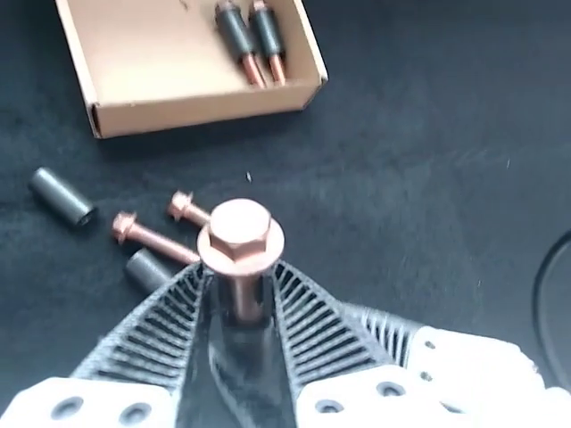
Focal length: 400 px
Question: Distance of the point at (136, 263) relative to the loose sleeve located at (146, 267)? Answer in a sentence.
Answer: The point at (136, 263) lies at a distance from the loose sleeve located at (146, 267) of about 0.6 cm.

Question: Distance of the point at (351, 107) relative to the point at (333, 37)? Answer in a sentence.
Answer: The point at (351, 107) lies at a distance from the point at (333, 37) of about 6.5 cm.

Question: Distance of the point at (119, 131) relative to the point at (78, 174)? Answer in a sentence.
Answer: The point at (119, 131) lies at a distance from the point at (78, 174) of about 3.4 cm.

Question: Distance of the point at (348, 211) relative to the point at (34, 104)? Answer in a sentence.
Answer: The point at (348, 211) lies at a distance from the point at (34, 104) of about 21.1 cm.

